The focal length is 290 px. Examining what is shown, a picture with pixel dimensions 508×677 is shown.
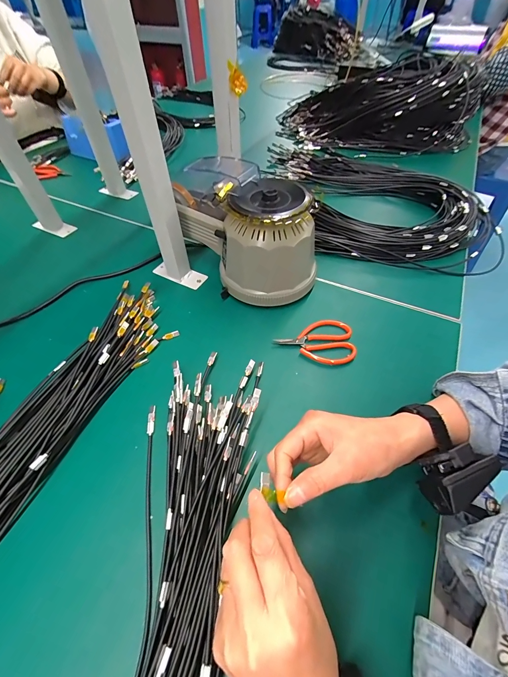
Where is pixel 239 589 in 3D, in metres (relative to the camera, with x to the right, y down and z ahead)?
(-0.009, 0.147, 0.169)

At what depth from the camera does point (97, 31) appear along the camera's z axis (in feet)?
0.91

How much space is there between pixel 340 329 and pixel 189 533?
1.051 ft

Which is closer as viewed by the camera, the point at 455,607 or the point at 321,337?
the point at 455,607

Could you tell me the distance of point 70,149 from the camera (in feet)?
2.84

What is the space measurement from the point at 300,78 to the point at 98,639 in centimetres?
216.0

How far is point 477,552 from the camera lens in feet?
0.72

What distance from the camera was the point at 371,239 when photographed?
1.786 feet

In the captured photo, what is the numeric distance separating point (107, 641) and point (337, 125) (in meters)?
1.19

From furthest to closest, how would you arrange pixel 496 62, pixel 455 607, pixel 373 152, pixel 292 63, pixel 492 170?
pixel 292 63
pixel 492 170
pixel 496 62
pixel 373 152
pixel 455 607

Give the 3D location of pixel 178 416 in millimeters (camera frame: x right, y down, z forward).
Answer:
(-89, 91, 341)

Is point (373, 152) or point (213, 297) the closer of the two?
point (213, 297)

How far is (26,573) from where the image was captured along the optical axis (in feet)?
0.92

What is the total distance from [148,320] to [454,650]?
18.19 inches

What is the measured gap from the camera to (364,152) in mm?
858

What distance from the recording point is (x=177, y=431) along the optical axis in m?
0.33

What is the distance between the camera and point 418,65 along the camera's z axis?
0.82m

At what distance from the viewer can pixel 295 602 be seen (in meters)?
0.16

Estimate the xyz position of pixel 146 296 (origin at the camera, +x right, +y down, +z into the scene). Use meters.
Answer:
(-0.175, -0.069, 0.472)

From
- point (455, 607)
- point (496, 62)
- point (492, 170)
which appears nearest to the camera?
point (455, 607)

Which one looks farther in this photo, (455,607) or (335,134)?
(335,134)

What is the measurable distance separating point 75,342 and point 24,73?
2.741 ft

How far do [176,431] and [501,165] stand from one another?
1876 mm
